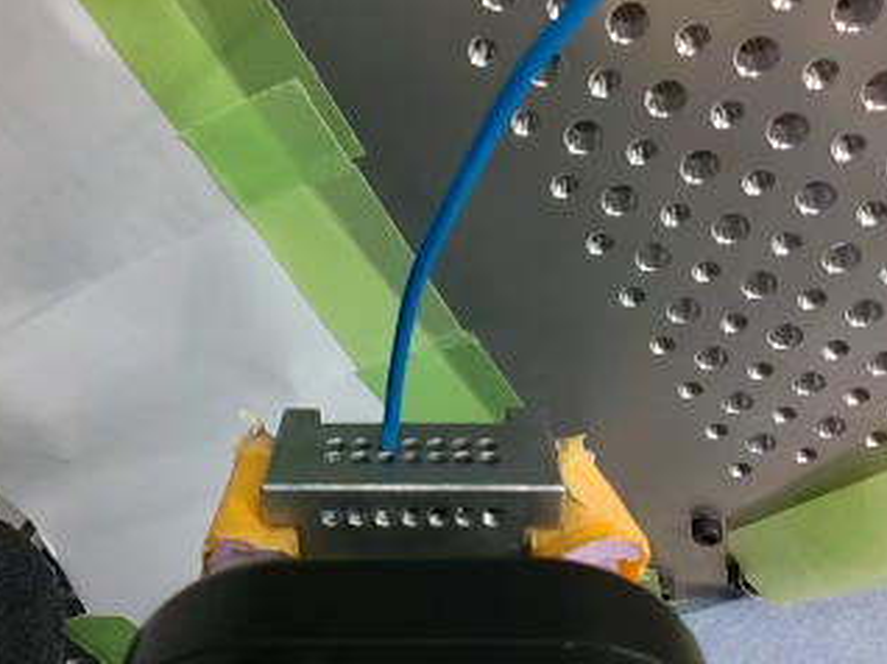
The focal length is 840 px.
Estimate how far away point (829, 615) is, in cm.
31.5
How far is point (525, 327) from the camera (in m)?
0.247
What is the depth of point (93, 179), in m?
0.245
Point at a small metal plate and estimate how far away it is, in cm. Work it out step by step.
Pixel: (417, 475)
Endpoints: (266, 484), (562, 484)
Size in the image = 562 - 266 = 296 px
True size ~ 3.9 cm
Depth = focal length * true size / size in the image = 840 * 3.9 / 296 = 11.1 cm
